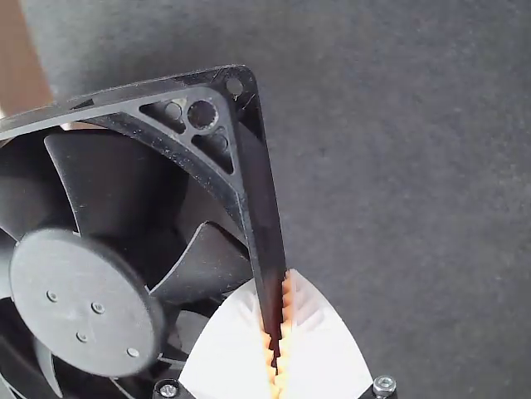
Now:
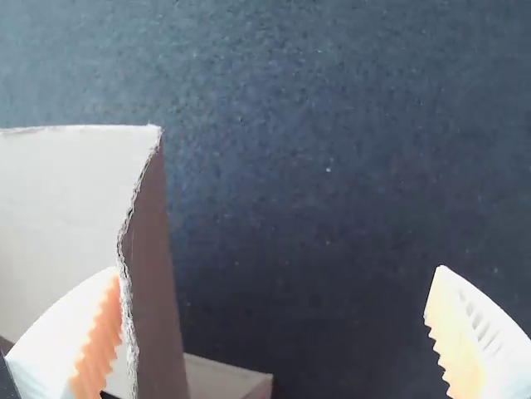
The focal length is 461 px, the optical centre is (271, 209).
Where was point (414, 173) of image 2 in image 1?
out of view
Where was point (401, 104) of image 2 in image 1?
out of view
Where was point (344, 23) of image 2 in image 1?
out of view
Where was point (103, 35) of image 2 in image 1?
out of view
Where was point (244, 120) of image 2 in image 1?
out of view
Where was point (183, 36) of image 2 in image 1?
out of view
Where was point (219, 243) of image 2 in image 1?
[88, 42]
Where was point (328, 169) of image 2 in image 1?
out of view
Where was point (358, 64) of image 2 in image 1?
out of view
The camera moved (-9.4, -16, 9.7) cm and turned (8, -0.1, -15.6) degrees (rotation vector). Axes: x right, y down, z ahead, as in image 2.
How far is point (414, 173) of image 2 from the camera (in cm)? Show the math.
Same point in image 1: out of view, so can't triangulate
Estimated depth: about 24.5 cm
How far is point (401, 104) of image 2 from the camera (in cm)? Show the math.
Same point in image 1: out of view, so can't triangulate
Estimated depth: about 25.0 cm
